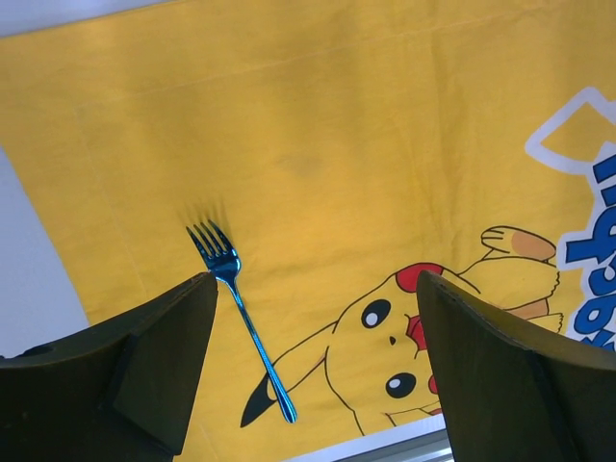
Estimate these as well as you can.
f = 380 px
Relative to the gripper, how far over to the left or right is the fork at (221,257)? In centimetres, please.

left 6.8 centimetres

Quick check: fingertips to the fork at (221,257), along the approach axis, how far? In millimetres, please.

79 millimetres

